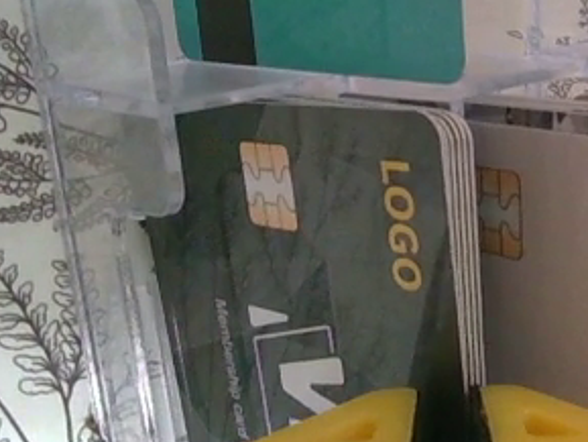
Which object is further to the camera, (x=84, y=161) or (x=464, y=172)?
(x=84, y=161)

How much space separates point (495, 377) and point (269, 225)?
0.03m

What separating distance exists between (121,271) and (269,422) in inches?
1.29

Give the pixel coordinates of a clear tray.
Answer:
[86, 102]

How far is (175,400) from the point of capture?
0.450 ft

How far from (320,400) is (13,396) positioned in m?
0.05

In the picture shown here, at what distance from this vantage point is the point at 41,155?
119mm

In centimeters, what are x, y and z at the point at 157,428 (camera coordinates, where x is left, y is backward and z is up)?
(2.1, -13.9, -3.3)

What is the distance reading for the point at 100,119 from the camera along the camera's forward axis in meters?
0.12

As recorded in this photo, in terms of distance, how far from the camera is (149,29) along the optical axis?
0.12m

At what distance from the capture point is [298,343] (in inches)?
4.22

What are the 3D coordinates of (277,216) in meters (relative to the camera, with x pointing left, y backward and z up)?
(0.002, -0.103, 0.001)

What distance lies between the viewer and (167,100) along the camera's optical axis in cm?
11.5

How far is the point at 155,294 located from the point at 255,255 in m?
0.03

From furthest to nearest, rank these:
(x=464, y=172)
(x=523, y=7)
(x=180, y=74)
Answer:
1. (x=523, y=7)
2. (x=180, y=74)
3. (x=464, y=172)

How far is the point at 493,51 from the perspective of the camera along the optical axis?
0.511ft

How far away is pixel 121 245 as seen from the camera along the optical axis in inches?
5.04

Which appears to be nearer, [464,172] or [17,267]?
[464,172]
